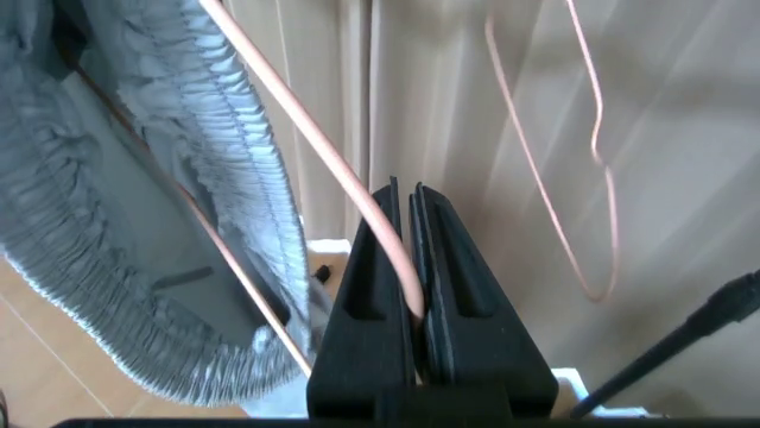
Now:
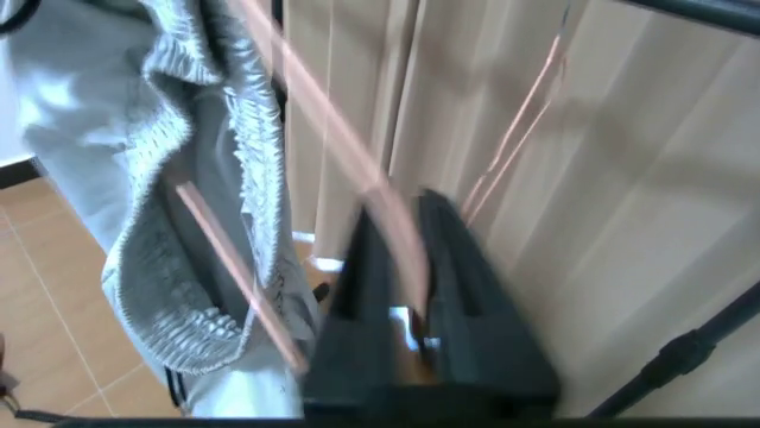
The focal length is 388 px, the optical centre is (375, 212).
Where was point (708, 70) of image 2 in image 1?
out of view
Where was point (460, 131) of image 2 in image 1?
[442, 86]
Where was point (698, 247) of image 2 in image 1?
[717, 168]
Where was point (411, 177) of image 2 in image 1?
[396, 144]
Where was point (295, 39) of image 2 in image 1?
[237, 13]
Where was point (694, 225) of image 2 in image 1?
[711, 145]
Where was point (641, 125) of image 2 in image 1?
[646, 46]
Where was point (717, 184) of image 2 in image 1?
[736, 98]
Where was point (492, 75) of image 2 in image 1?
[470, 17]
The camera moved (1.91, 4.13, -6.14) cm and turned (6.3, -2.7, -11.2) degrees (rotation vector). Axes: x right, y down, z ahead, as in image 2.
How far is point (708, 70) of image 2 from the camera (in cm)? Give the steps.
Same point in image 1: out of view, so can't triangulate
Estimated depth: about 49.8 cm
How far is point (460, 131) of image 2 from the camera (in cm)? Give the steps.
Same point in image 1: (442, 86)
Lens distortion: small
With the camera's turn undone = (442, 86) rotated by (-6.3, 2.7, 11.2) degrees = (478, 147)
Disparity in x = 478 - 460 = 18 px
Pixels from centre = 478 - 375 = 103 px
Depth = (focal length * move right - pixels from centre * move ahead) / disparity = (388 * 1.91 - 103 * (-6.14)) / 18 = (741.08 - (-632.42)) / 18 = 1373.5 / 18 = 76.3 cm
